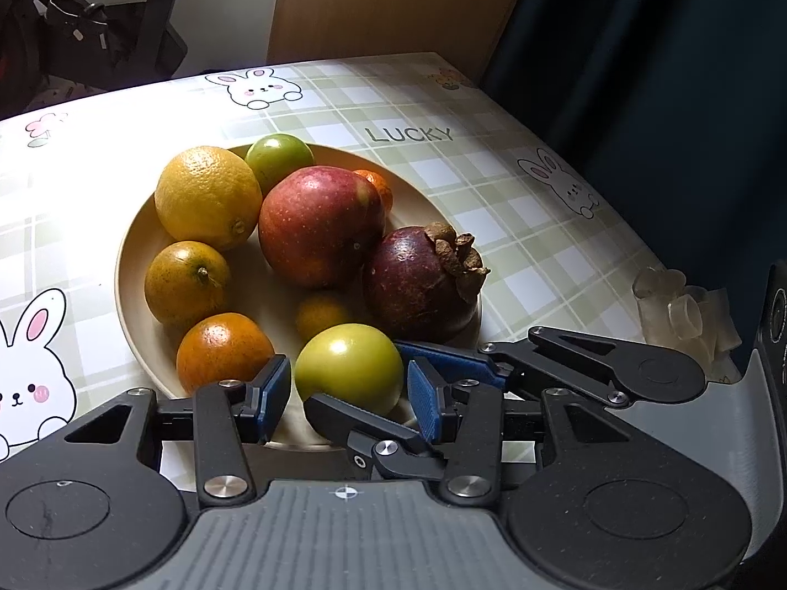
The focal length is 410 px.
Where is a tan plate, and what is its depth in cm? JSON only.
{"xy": [261, 296], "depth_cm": 21.7}
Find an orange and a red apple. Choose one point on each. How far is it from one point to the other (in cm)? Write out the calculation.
Orange: pixel (224, 346), depth ≈ 15.6 cm
Red apple: pixel (320, 224), depth ≈ 18.4 cm
Offset across the image ≈ 6.2 cm
Depth offset = 18.4 - 15.6 = 2.8 cm
Straight-line distance = √(offset across the image² + depth offset²) = √(6.2² + 2.8²) = 6.8 cm
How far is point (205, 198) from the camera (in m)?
0.187
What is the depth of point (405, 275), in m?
0.180
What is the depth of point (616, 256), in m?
0.325
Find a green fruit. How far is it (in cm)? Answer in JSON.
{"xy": [350, 361], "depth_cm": 14.1}
